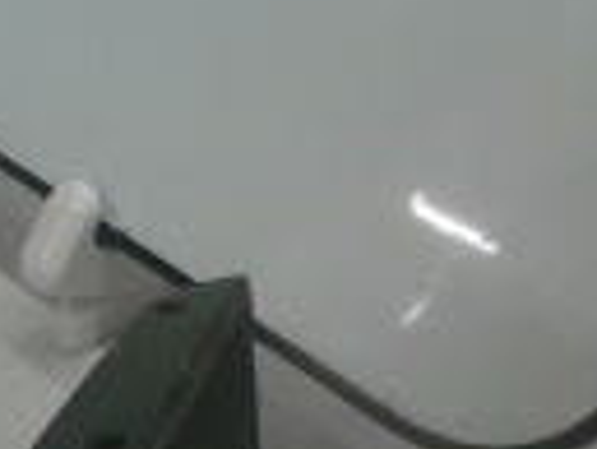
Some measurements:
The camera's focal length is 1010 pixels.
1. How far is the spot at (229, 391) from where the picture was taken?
3.6in
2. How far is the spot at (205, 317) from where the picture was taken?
3.7in
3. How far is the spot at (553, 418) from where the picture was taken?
5.9in
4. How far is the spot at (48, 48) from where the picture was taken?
8.7in
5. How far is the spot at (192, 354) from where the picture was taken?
3.4in
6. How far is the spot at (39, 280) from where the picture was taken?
8.0in
